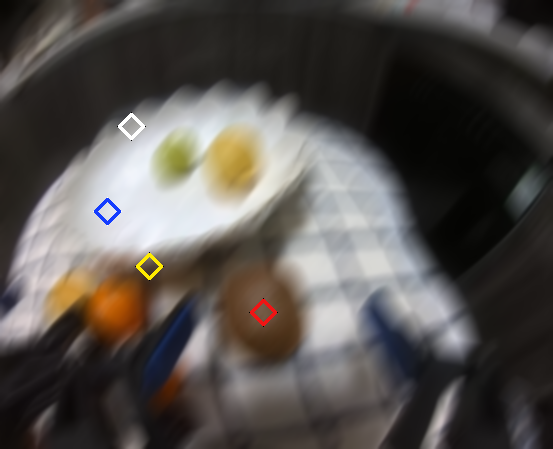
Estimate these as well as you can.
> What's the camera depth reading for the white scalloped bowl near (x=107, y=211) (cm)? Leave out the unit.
20.9
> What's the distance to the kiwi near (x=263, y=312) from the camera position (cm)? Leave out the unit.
12.0
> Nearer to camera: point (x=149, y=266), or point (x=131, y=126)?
point (x=149, y=266)
